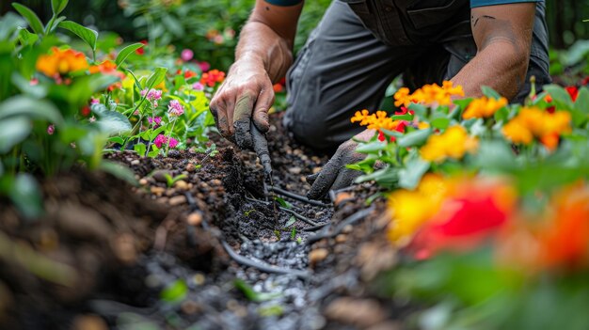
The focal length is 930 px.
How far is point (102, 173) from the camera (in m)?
0.785
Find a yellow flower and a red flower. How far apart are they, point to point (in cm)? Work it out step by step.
Yellow flower: pixel (415, 207), depth ≈ 62.9 cm
Red flower: pixel (466, 219), depth ≈ 61.8 cm
Offset across the image ≈ 3.3 cm
Depth offset = 62.9 - 61.8 = 1.1 cm
Straight-line distance = sqrt(offset across the image^2 + depth offset^2) = sqrt(3.3^2 + 1.1^2) = 3.5 cm
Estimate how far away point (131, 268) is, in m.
0.709
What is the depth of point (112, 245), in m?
0.694
